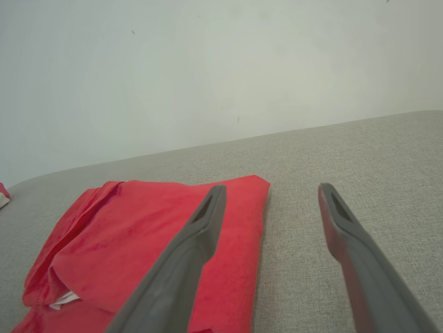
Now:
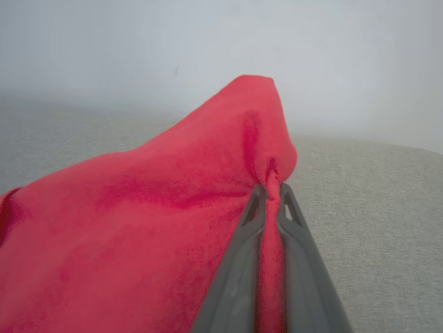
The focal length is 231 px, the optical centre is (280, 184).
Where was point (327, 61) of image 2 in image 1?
[326, 85]
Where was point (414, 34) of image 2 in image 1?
[375, 53]
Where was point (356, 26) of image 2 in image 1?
[338, 60]
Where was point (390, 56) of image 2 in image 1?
[366, 71]
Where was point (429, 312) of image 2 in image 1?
[414, 162]
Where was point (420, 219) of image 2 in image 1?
[403, 136]
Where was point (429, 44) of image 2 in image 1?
[388, 56]
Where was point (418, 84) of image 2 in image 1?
[391, 82]
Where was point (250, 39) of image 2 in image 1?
[275, 86]
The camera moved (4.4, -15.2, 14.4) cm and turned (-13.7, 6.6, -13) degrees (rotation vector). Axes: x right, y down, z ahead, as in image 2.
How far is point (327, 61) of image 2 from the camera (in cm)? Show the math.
In image 1: (326, 85)
Lens distortion: small
With the camera's turn undone = (326, 85) rotated by (13.7, -6.6, 13) degrees = (333, 27)
Shift in y = 27 - 61 = -34 px
Pixels from centre = 27 - 184 = -157 px
Depth = (focal length × move down - pixels from centre × move ahead) / shift = (231 × (-15.2) - (-157) × 14.4) / (-34) = (-3511.2 - (-2260.8)) / (-34) = -1250.4 / (-34) = 36.8 cm
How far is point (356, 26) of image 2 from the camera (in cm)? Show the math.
In image 1: (338, 60)
Lens distortion: small
With the camera's turn undone = (338, 60) rotated by (13.7, -6.6, 13) degrees = (354, 0)
Shift in y = 0 - 26 = -26 px
Pixels from centre = 0 - 184 = -184 px
Depth = (focal length × move down - pixels from centre × move ahead) / shift = (231 × (-15.2) - (-184) × 14.4) / (-26) = (-3511.2 - (-2649.6)) / (-26) = -861.6 / (-26) = 33.1 cm
